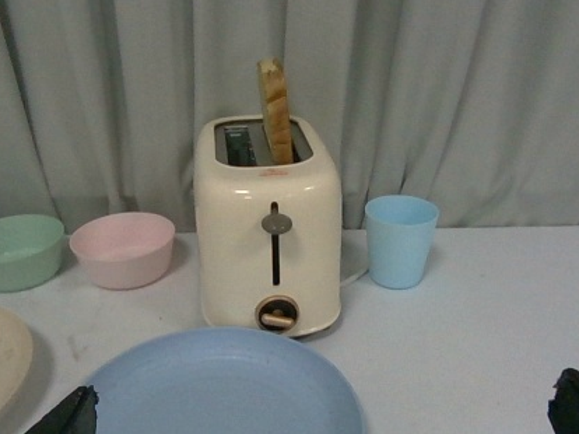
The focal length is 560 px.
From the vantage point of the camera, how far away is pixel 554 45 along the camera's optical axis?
622mm

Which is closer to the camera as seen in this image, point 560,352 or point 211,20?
point 560,352

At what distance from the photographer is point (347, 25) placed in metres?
0.588

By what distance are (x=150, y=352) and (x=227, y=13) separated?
349 mm

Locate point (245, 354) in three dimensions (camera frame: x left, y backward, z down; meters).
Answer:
(0.039, -0.485, 0.123)

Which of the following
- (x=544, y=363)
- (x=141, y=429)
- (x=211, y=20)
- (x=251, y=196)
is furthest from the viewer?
(x=211, y=20)

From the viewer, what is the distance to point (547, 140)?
26.83 inches

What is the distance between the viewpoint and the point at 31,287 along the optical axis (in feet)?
1.989

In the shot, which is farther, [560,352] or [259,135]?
[259,135]

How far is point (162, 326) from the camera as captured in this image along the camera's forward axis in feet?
1.788

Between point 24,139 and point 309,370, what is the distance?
0.433 metres

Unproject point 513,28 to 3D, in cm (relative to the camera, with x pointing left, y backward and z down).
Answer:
(-23.4, -61.3, -19.6)

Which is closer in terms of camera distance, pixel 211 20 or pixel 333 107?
pixel 211 20

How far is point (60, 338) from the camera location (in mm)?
527

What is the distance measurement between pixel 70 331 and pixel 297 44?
374 millimetres

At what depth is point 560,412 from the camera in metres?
0.098

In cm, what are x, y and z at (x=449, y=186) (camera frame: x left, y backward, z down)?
(-19.6, -70.3, -3.6)

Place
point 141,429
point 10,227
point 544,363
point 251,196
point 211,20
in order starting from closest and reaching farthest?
point 141,429 < point 251,196 < point 544,363 < point 211,20 < point 10,227

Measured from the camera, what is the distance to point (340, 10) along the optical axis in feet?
1.902

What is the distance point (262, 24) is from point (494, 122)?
0.937ft

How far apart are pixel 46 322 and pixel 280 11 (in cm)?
40.0

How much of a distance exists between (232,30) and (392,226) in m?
0.263

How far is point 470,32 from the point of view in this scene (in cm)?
60.3
